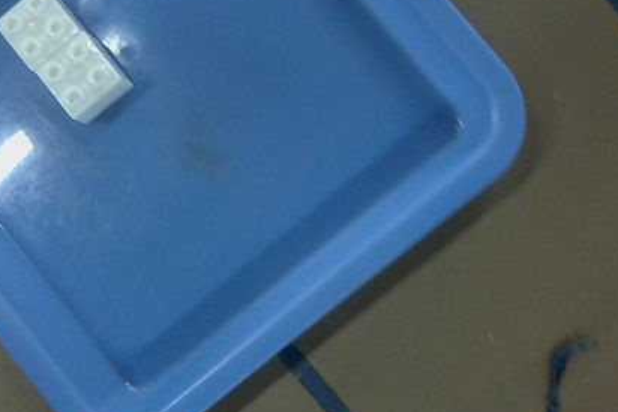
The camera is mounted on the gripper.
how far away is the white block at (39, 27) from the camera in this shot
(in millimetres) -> roughly 343 millimetres
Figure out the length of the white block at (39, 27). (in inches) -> roughly 2.6 inches
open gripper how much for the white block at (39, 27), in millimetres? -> roughly 33 millimetres
